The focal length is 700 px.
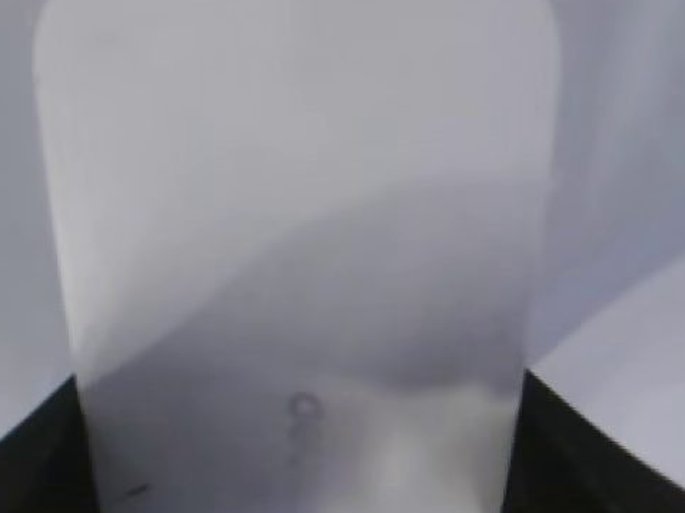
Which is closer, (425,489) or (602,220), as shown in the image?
(425,489)

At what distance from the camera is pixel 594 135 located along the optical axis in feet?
0.392

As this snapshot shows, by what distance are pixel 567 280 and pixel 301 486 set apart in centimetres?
6.3

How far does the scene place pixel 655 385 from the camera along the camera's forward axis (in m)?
0.146

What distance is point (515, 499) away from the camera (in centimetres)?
10.3

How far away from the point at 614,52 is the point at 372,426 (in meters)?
0.069

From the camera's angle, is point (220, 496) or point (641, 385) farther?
point (641, 385)

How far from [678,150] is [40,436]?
0.109 metres

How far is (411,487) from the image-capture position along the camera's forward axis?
105 mm

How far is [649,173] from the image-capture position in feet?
0.406

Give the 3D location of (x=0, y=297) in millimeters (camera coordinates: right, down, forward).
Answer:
(-62, 7, 125)

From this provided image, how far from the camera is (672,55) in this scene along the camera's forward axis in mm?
114

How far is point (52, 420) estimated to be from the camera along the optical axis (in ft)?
0.300

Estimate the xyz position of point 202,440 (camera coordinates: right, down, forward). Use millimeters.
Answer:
(-20, 26, 99)

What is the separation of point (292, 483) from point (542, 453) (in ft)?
0.116

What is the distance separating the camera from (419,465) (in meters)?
0.103

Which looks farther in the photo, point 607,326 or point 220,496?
point 607,326
